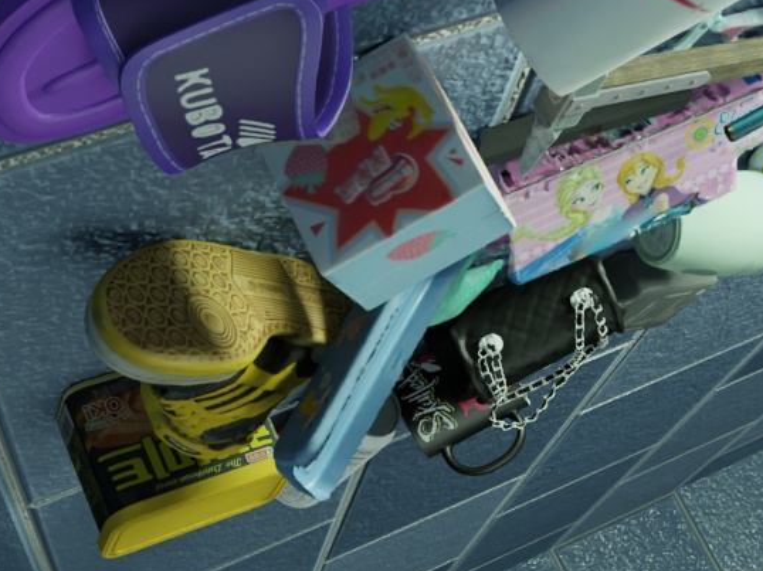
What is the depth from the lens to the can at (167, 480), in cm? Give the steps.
Edges: (81, 486), (270, 425)
Actual size across the view ≈ 13.3 cm
Apparent size = sqrt((270 - 81)^2 + (486 - 425)^2) = 199 px
Focal length ≈ 1300 px
Distance from the camera = focal length * actual size / apparent size = 1300 * 13.3 / 199 = 86.9 cm
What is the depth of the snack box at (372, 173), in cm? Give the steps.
Edges: (358, 58), (468, 254)
Actual size across the view ≈ 11.4 cm
Apparent size = sqrt((468 - 358)^2 + (254 - 58)^2) = 225 px
Distance from the camera = focal length * actual size / apparent size = 1300 * 11.4 / 225 = 65.9 cm
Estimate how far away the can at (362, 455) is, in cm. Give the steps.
Edges: (284, 505), (399, 405)
Actual size across the view ≈ 12.9 cm
Apparent size = sqrt((399 - 284)^2 + (505 - 405)^2) = 152 px
Distance from the camera = focal length * actual size / apparent size = 1300 * 12.9 / 152 = 110.3 cm
